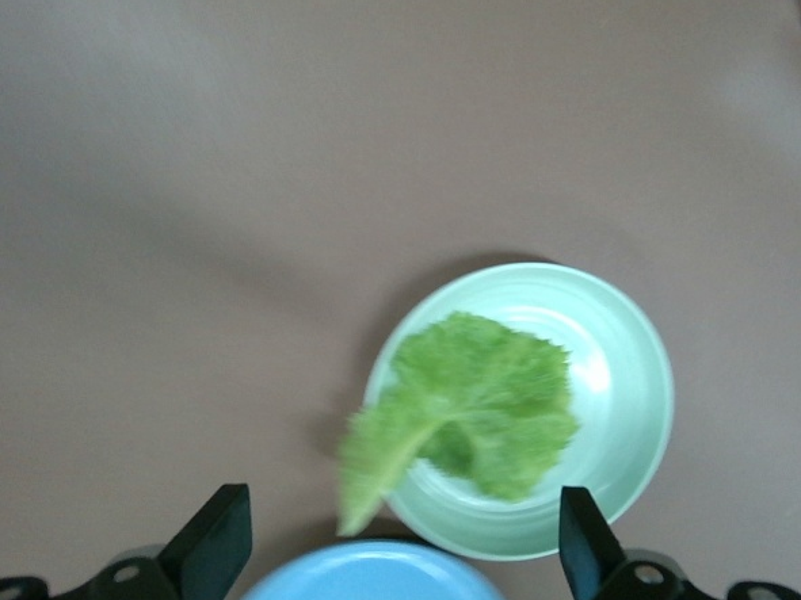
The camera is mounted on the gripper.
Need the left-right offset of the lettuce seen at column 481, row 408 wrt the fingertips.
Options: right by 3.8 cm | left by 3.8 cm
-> right by 3.8 cm
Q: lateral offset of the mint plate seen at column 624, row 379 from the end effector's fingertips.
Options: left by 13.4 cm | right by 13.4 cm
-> right by 13.4 cm
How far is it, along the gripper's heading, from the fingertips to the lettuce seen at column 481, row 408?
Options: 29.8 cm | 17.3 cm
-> 17.3 cm
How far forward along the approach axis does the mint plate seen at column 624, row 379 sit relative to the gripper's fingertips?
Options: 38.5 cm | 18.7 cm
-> 18.7 cm
